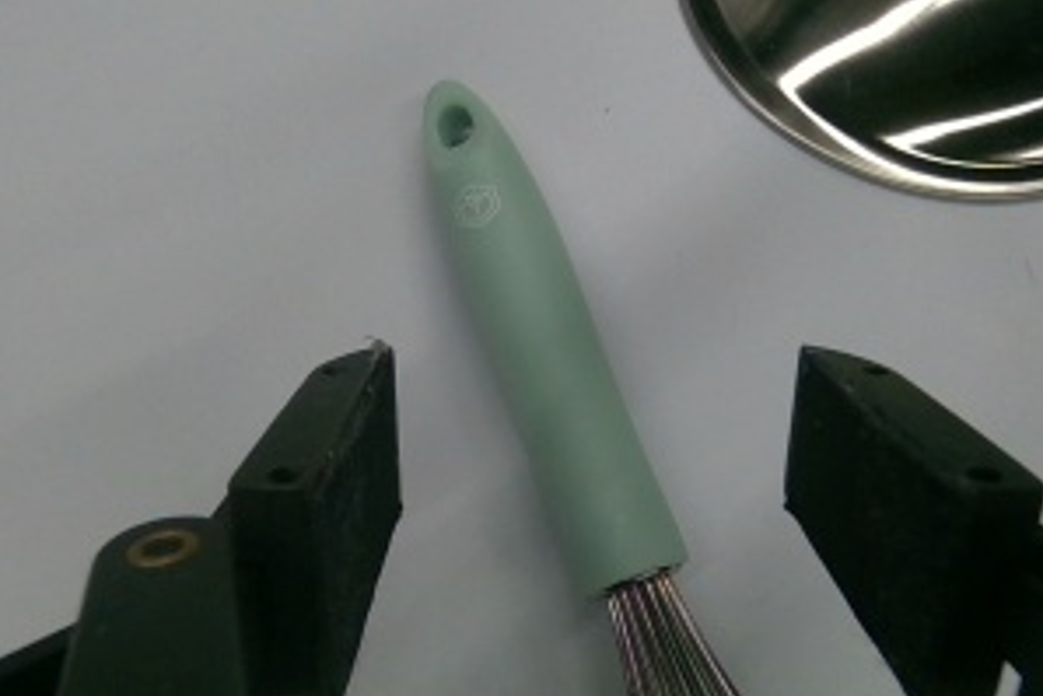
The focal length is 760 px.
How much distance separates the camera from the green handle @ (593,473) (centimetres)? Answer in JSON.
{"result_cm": 14.1}
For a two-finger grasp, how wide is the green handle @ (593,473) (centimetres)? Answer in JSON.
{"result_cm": 2.1}
